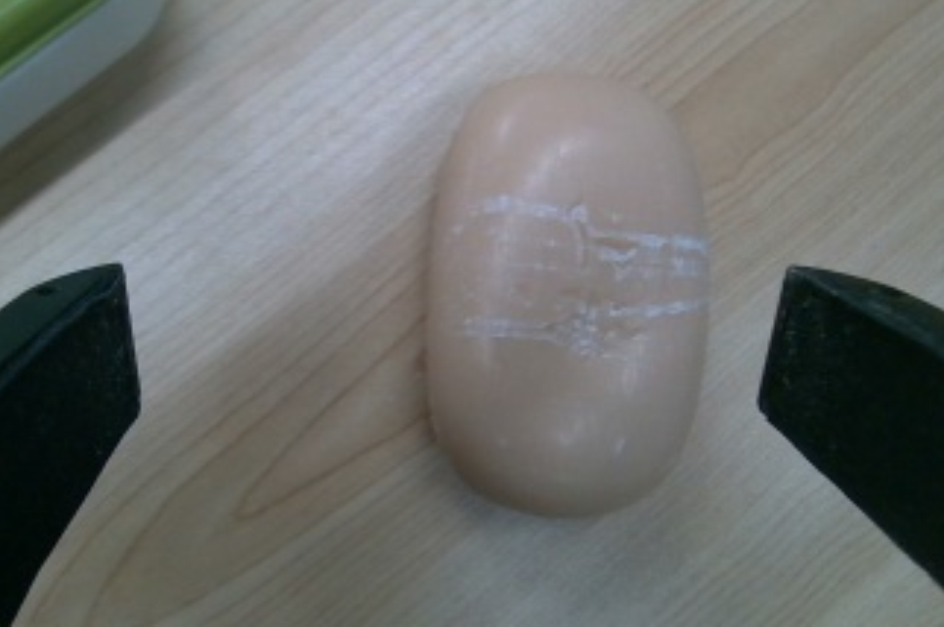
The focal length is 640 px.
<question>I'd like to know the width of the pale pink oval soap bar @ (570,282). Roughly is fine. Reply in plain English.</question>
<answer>It measures about 6 cm.</answer>
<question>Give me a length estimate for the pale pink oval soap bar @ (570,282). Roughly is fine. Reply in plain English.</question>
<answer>9 cm.</answer>
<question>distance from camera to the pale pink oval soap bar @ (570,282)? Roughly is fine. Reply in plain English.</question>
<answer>12 cm.</answer>
